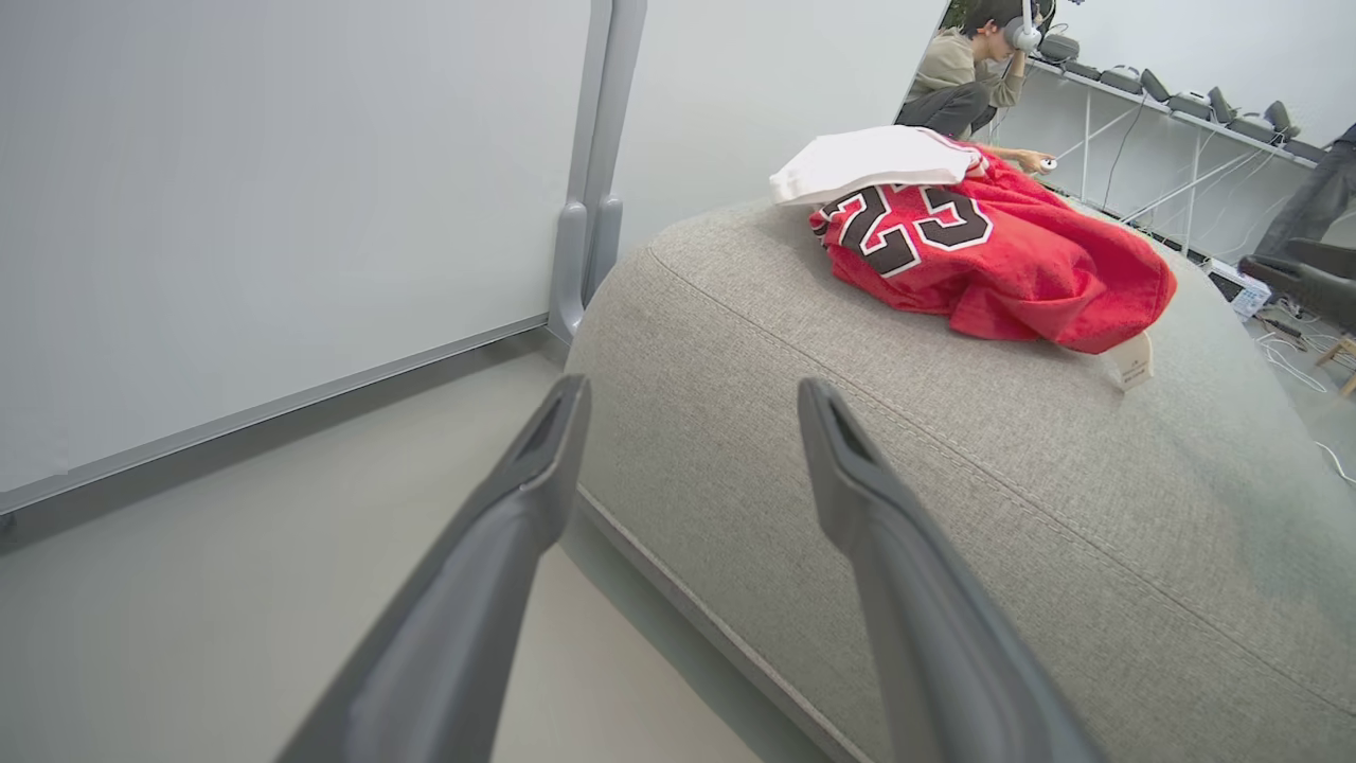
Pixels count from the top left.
Prompt: To push the clothing off the nearer of the photo's left and right edges, which side of it do I poke, left or right?
Response: left

Prompt: To put the clothing at the image centre by sliding the object itself, should it move left or right?
Response: left

